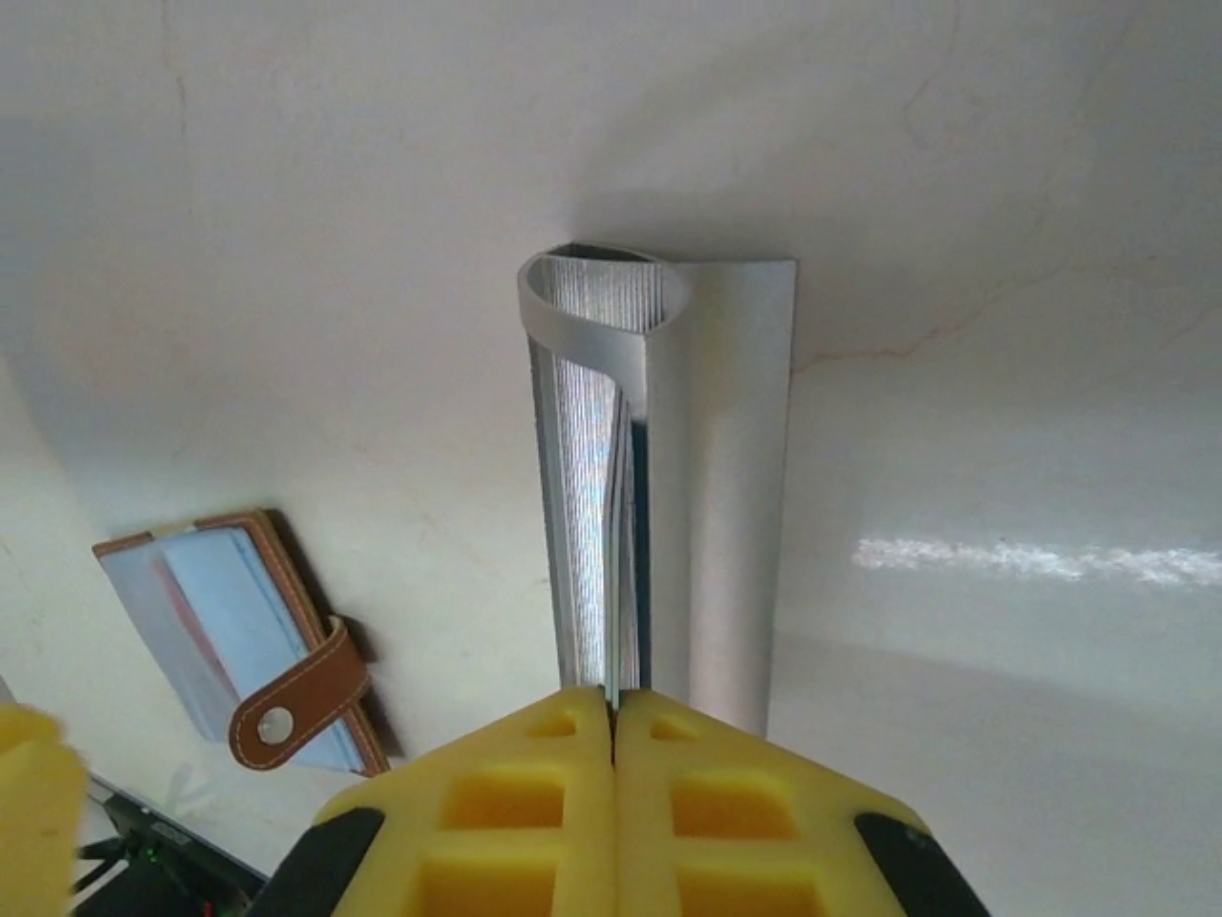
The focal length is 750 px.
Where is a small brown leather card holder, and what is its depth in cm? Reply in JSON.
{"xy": [316, 688], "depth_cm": 22.6}
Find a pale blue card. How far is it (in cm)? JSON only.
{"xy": [226, 608], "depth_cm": 26.5}
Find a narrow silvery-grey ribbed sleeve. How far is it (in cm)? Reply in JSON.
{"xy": [716, 497], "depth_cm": 12.8}
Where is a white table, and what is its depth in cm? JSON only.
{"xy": [993, 230], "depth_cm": 10.1}
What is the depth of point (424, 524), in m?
0.198
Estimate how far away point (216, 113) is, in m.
0.178
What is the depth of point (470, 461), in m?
0.178
